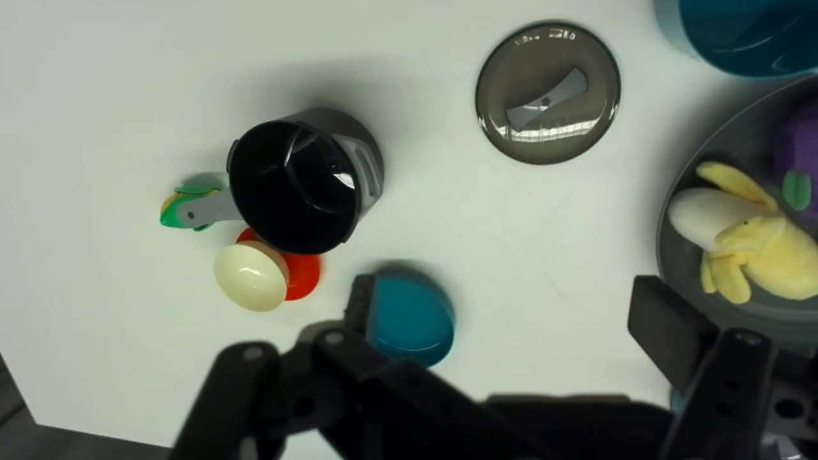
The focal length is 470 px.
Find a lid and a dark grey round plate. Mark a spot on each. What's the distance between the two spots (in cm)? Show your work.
Lid: pixel (546, 98), depth ≈ 37.5 cm
Dark grey round plate: pixel (782, 318), depth ≈ 40.8 cm
Difference across the image ≈ 28.2 cm
Depth difference = 40.8 - 37.5 = 3.3 cm
Straight-line distance = √(difference across the image² + depth difference²) = √(28.2² + 3.3²) = 28.4 cm
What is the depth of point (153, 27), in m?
0.431
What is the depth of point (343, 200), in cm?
46.2
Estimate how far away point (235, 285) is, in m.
0.509
